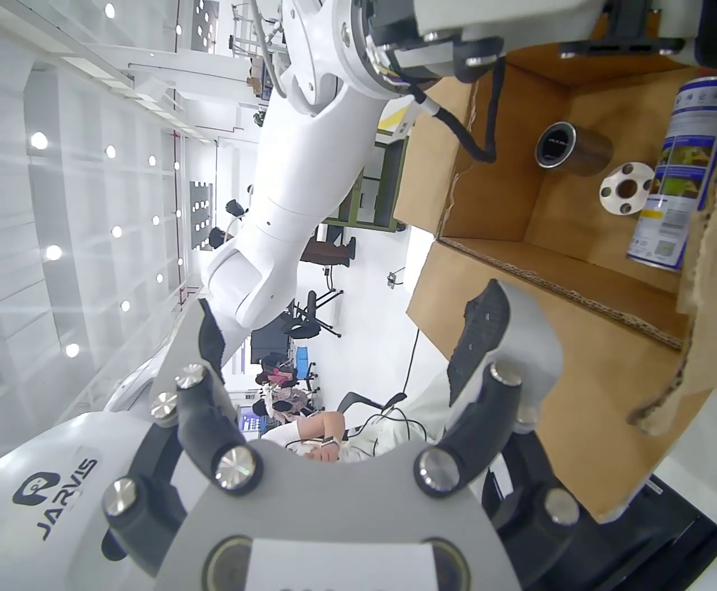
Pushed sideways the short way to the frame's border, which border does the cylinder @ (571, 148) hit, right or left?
right
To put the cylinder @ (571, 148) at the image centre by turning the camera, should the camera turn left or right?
right
